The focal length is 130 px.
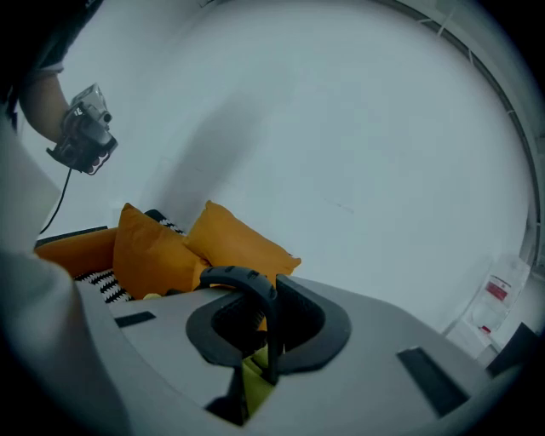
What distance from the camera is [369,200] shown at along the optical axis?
1.138ft

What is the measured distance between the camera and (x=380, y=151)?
31.6 centimetres

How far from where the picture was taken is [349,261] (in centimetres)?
38.3

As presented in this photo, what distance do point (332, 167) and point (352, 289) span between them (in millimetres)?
431

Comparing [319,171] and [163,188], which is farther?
[163,188]

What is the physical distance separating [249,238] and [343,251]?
0.31 metres

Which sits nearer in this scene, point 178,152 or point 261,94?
point 261,94

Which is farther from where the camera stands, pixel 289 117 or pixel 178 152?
pixel 178 152

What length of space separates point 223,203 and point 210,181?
3.98 inches

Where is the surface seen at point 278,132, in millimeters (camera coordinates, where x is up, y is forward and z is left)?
(267, 376, -14)

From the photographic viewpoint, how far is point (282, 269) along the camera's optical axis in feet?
1.26

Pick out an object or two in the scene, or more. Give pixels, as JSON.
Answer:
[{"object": "backpack", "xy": [253, 384]}]

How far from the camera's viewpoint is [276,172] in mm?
395

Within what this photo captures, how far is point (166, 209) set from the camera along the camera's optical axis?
52.5cm

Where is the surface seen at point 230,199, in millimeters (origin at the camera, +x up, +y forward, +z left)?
(54, 440, 153)

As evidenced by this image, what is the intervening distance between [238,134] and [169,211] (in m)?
0.48

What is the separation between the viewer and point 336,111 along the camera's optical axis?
12.83 inches

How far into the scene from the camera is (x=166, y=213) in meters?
0.53
